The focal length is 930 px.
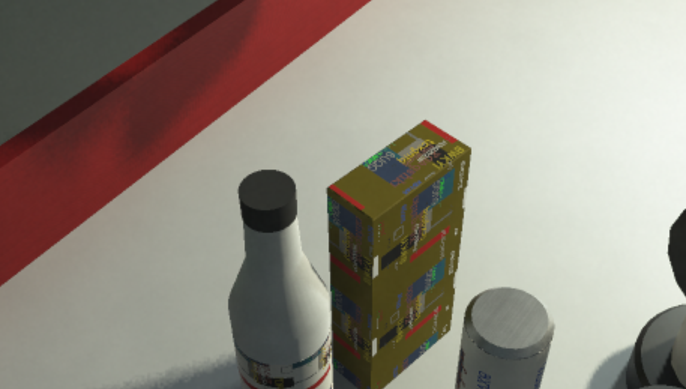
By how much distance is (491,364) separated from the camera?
1.762 feet

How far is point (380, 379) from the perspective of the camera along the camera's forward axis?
2.145 ft

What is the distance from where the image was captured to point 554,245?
76.2cm

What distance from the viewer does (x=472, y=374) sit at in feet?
1.83

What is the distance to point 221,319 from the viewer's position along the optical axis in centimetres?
71.4

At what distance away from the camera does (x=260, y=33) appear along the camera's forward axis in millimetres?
877
